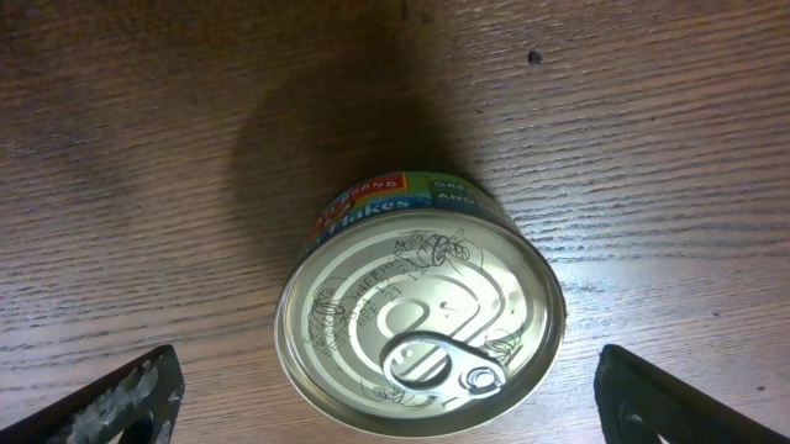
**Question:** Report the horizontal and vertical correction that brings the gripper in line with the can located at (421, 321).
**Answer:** 0.008 m right, 0.003 m up

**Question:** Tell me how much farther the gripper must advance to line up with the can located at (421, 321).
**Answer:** 0.013 m

